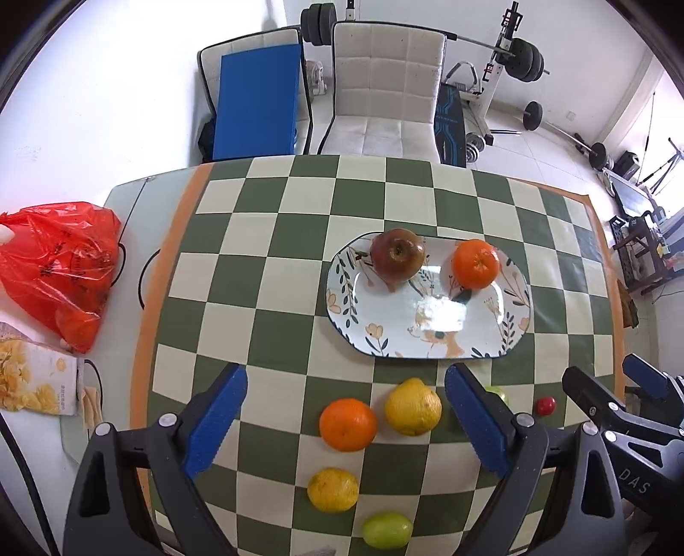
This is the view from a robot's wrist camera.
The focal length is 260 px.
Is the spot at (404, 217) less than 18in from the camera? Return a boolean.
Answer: true
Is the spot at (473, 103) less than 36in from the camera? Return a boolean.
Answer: false
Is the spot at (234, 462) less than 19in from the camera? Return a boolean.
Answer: true
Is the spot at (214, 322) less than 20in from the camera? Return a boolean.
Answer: true
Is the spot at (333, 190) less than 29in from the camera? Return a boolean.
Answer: true
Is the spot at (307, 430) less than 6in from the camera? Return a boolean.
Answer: false
